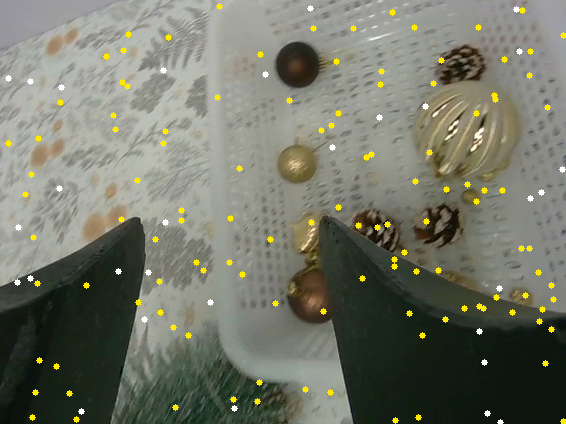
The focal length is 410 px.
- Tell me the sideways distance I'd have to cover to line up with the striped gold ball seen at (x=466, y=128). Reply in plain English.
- The off-center distance of the striped gold ball seen at (x=466, y=128) from the gripper centerline is 17.3 cm to the right.
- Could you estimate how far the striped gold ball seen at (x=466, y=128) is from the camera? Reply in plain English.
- The distance between the lens and the striped gold ball seen at (x=466, y=128) is 30.0 cm.
